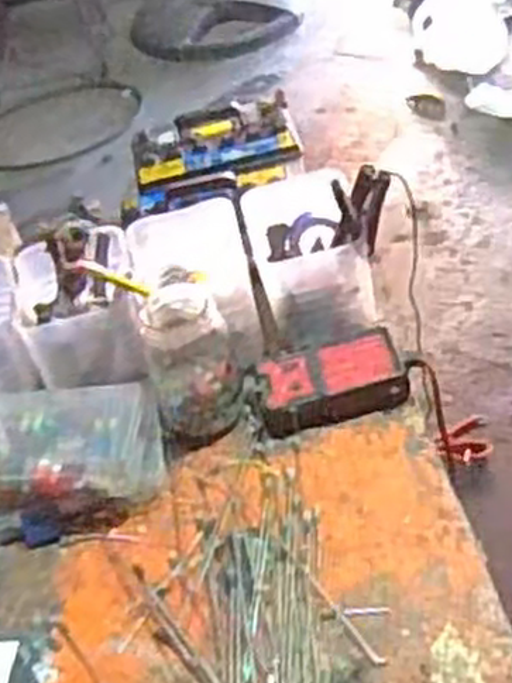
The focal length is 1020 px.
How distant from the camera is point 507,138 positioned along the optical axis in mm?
1789

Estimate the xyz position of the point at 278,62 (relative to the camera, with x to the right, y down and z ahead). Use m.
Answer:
(0.047, -0.612, 2.183)

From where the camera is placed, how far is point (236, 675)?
0.639 m

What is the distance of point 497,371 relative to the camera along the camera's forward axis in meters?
1.392

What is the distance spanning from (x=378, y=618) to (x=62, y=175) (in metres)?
1.463

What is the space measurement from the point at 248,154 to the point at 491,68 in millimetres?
666

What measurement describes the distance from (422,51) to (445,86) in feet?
0.496

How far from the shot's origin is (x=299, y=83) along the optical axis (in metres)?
2.064

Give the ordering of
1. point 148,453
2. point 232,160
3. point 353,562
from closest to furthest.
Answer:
1. point 353,562
2. point 148,453
3. point 232,160

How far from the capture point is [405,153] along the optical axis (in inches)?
71.13

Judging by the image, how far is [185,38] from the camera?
90.10 inches

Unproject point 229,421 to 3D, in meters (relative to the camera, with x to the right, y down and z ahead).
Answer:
(-0.018, 0.055, 0.772)

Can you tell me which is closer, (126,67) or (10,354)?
(10,354)

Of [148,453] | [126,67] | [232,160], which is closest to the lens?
[148,453]

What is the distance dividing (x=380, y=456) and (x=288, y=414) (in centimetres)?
7.1

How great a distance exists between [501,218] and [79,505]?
1.082m

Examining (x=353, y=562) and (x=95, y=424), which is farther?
(x=95, y=424)

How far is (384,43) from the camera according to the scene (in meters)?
2.119

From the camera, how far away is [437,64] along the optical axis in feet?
6.593

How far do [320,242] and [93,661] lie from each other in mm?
342

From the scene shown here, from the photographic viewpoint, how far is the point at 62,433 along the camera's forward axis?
74.7cm

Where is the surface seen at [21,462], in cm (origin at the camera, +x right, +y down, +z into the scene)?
(-15.8, 7.8, 74.0)

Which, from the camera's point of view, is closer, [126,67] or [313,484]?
[313,484]
